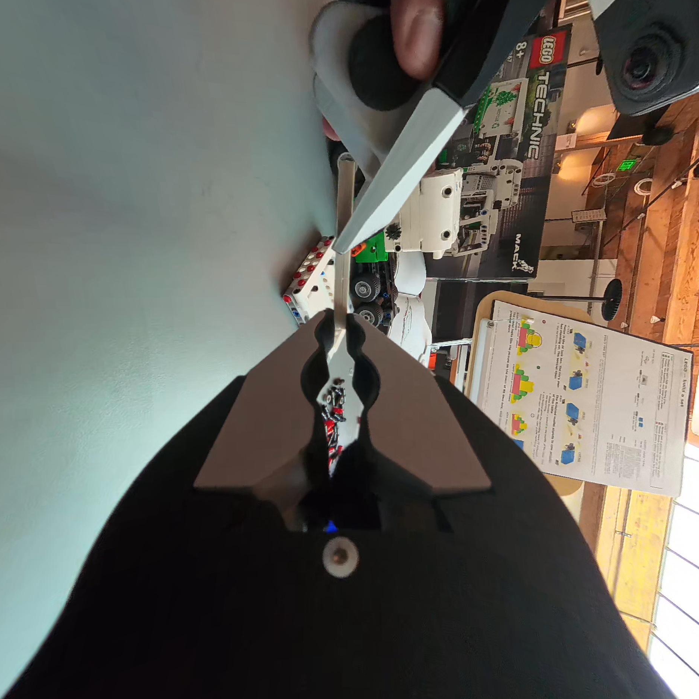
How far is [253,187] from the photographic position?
181 mm

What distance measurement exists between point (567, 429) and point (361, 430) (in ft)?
2.021

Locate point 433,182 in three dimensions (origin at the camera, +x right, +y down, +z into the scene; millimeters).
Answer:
(64, -127, 232)

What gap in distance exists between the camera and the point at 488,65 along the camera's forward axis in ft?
0.312

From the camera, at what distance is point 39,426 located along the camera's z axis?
0.341 ft

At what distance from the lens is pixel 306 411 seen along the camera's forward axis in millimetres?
82

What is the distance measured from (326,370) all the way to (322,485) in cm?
21.8

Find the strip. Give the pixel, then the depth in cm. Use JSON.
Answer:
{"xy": [343, 284], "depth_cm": 14.8}

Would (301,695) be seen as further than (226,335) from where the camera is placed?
No

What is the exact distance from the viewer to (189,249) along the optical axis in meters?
0.148

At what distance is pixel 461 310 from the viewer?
1.458 metres

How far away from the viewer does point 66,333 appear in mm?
108

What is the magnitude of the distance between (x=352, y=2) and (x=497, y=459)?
0.490ft

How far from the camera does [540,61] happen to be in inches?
17.69

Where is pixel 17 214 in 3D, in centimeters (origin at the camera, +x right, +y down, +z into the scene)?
(-10.5, -4.2, 9.4)

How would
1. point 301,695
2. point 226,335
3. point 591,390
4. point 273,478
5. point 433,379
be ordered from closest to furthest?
point 301,695 < point 273,478 < point 433,379 < point 226,335 < point 591,390

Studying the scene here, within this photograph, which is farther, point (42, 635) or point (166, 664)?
point (42, 635)

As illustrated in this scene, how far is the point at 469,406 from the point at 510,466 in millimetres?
19
